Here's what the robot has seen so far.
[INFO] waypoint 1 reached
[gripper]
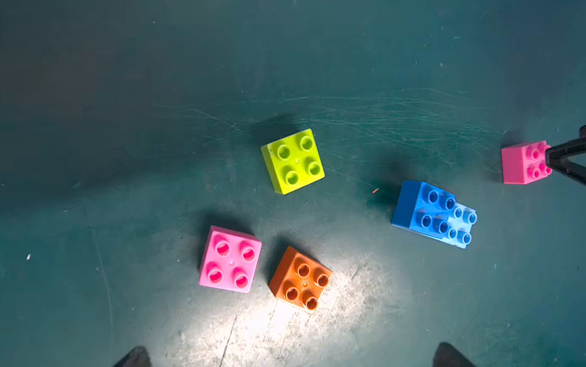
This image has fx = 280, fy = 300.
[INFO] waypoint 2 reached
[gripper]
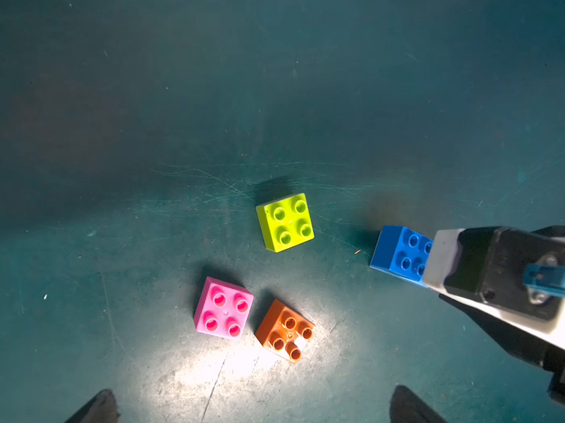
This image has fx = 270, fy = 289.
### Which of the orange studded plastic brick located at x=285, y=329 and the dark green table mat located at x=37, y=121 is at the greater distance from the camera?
the orange studded plastic brick

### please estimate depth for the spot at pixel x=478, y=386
roughly 30.7 cm

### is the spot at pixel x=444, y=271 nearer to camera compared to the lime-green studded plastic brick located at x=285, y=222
yes

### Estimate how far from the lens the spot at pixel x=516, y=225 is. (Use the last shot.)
roughly 30.7 cm

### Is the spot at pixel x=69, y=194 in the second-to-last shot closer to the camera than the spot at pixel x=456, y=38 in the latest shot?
yes

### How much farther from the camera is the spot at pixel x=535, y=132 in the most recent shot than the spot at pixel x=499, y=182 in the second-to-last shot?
4.5 cm

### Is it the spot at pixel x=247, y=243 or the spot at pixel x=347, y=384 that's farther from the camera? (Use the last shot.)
the spot at pixel x=347, y=384

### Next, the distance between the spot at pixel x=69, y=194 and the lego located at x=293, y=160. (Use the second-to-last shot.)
roughly 12.9 cm

